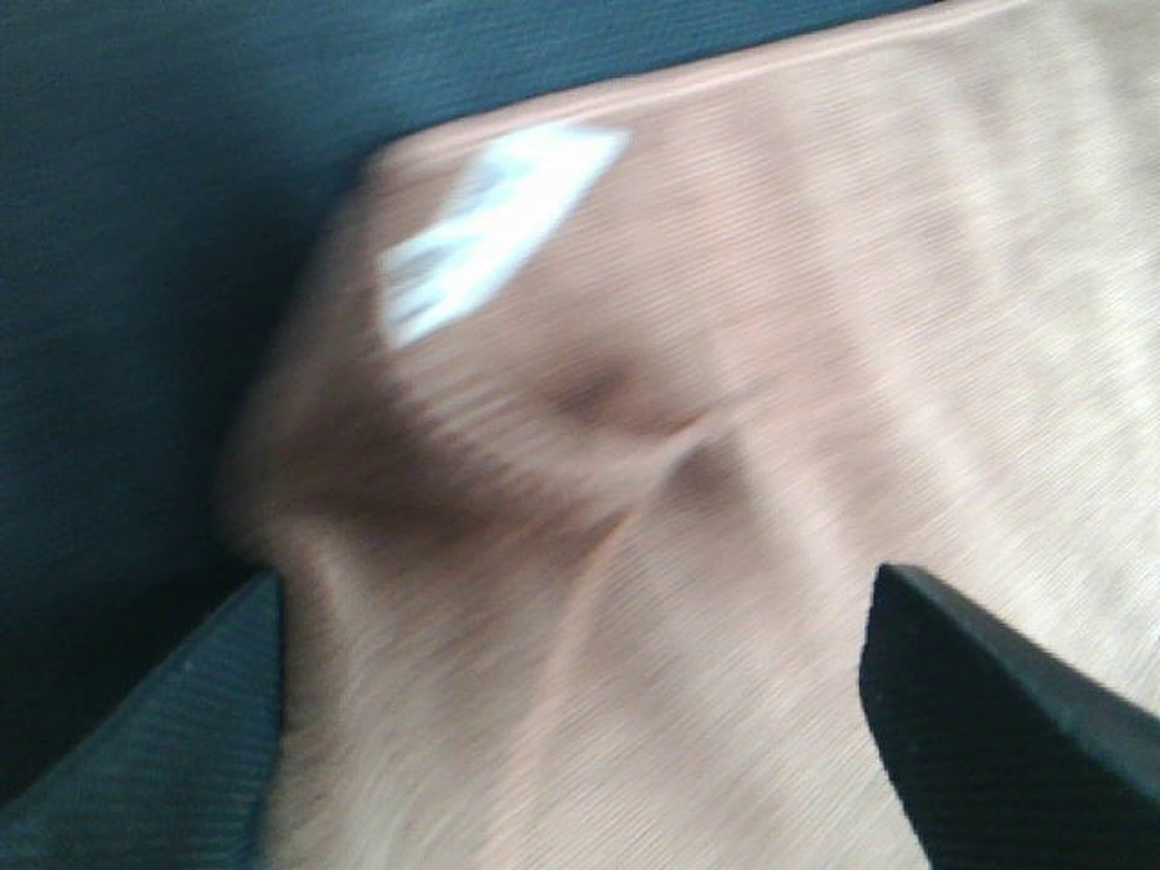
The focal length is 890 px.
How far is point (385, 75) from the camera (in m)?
0.129
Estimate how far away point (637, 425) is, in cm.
14.8
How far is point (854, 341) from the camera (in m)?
0.168
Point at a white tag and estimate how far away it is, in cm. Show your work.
Position in the image: (533, 173)
Opposite edges: (388, 328), (579, 127)
Size in pixels = √((579 - 388)² + (328 - 127)²) = 277 px
Actual size ≈ 4.5 cm
Depth = focal length × actual size / size in pixels = 890 × 4.5 / 277 = 14.5 cm
